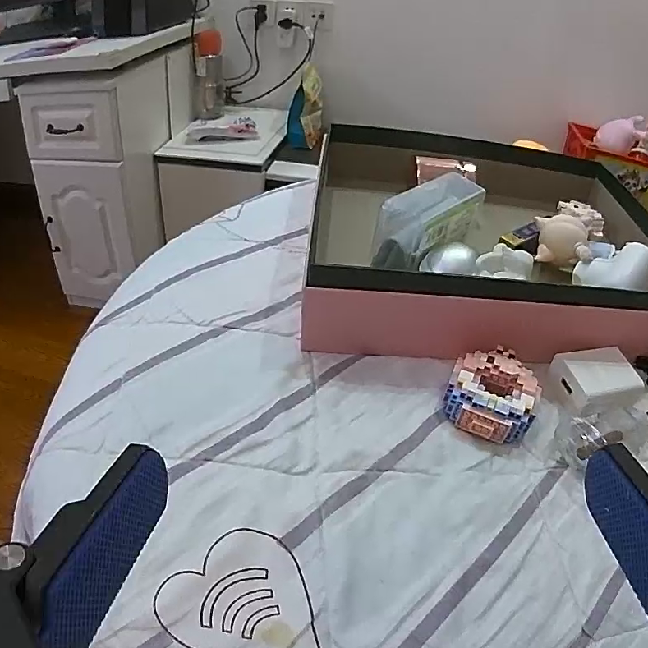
Q1. Roughly how far is the white desk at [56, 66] from the white cube at [595, 379] in the actual scene? Use a full sentence.
A1. Going straight from the white desk to the white cube covers 117.8 cm.

Q2. Out of the pink brick model and the white desk, which one is the farther away? Use a full sentence.
A2. Comparing the white desk and the pink brick model, the more distant object is the white desk.

Q3. The pink brick model width? Use a full sentence.
A3. The span of the pink brick model from edge to edge is 4.9 cm.

Q4. From this vantage point, how far off is the white cube? Use a full sentence.
A4. From the viewpoint of this photo, the white cube is 27.5 cm away.

